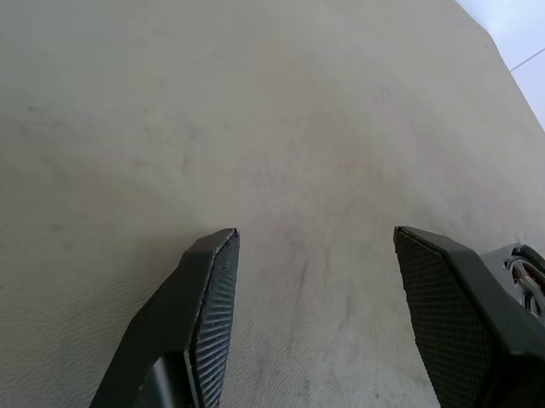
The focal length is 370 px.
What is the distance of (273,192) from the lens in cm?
13.4

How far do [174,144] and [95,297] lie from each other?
5.4 cm

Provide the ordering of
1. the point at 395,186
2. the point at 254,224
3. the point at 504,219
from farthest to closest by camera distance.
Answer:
the point at 504,219
the point at 395,186
the point at 254,224

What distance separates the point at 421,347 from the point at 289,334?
0.130 feet

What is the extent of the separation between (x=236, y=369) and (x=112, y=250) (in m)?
0.045

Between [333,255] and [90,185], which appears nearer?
[90,185]

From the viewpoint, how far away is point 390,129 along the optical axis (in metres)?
0.212

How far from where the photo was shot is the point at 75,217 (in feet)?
0.301

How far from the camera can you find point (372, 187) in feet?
0.568

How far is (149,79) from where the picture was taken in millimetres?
125

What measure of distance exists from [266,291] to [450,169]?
0.181m

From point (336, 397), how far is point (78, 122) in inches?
4.38

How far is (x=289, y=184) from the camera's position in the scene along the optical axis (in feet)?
0.459

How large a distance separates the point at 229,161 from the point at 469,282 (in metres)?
0.086

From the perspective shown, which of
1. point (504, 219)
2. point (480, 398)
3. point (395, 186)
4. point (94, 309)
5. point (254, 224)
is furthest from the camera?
point (504, 219)

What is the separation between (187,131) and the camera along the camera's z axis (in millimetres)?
124

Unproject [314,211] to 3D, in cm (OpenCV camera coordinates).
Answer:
(1.7, 0.3, 14.1)

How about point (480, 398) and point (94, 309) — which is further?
point (94, 309)

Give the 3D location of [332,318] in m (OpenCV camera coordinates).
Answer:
(0.020, 0.039, 0.122)

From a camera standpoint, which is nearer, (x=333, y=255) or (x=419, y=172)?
(x=333, y=255)

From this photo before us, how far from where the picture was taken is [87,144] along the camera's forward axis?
0.102 metres

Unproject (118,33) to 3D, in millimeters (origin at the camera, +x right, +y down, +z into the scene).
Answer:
(-53, -59, 126)

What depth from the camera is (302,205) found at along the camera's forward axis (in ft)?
0.456
